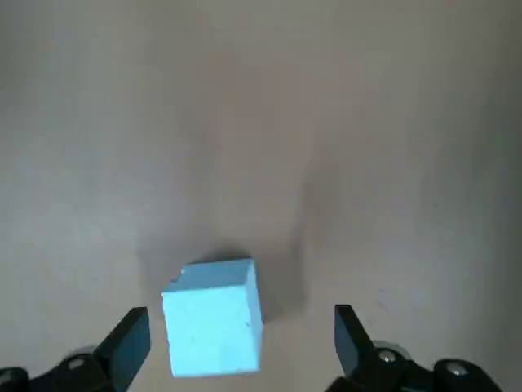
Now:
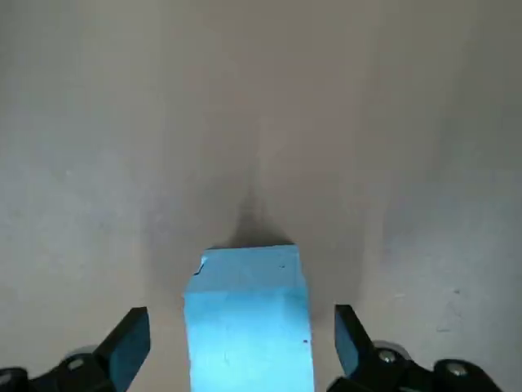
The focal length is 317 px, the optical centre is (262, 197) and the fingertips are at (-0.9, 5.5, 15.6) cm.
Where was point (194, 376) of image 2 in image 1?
[171, 354]
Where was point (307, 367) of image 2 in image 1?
[249, 344]
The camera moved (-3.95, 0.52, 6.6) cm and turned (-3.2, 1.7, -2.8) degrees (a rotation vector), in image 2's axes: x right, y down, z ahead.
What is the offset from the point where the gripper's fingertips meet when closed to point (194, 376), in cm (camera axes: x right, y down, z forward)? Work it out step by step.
Same point in image 1: (171, 354)
Lens distortion: small
Corrected for the turn = (171, 354) rotated by (3.2, -1.7, 2.8) degrees = (156, 329)
Shift in y = 329 - 376 = -47 px
Pixels from centre = 329 - 197 = 132 px
Depth = (focal length * move down - pixels from centre * move ahead) / shift = (317 * 0.52 - 132 * 6.6) / (-47) = (164.84 - 871.2) / (-47) = -706.36 / (-47) = 15.0 cm
Right of the camera = (x - centre x) * depth / focal length = (194 - 262) * 15.0 / 317 = -3.2 cm
Down from the camera = (y - centre y) * depth / focal length = (376 - 197) * 15.0 / 317 = 8.5 cm
Offset = (right, down, depth) - fingertips = (-3.2, 8.5, 15.0) - (-0.9, 5.5, 15.6) = (-2.3, 3.0, -0.6) cm
Between the fingers? no
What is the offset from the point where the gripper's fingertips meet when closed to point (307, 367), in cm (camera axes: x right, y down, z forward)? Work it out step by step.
Same point in image 1: (249, 344)
Lens distortion: small
Corrected for the turn = (249, 344) rotated by (3.2, -1.7, 2.8) degrees = (233, 322)
Shift in x = 233 - 307 = -74 px
Pixels from centre = 233 - 262 = -29 px
Depth = (focal length * move right - pixels from centre * move ahead) / shift = (317 * (-3.95) - (-29) * 6.6) / (-74) = (-1252.15 - (-191.4)) / (-74) = -1060.75 / (-74) = 14.3 cm
Right of the camera = (x - centre x) * depth / focal length = (307 - 262) * 14.3 / 317 = 2.0 cm
Down from the camera = (y - centre y) * depth / focal length = (367 - 197) * 14.3 / 317 = 7.7 cm
Offset = (right, down, depth) - fingertips = (2.0, 7.7, 14.3) - (-0.9, 5.5, 15.6) = (2.9, 2.2, -1.3) cm
Between the fingers? no
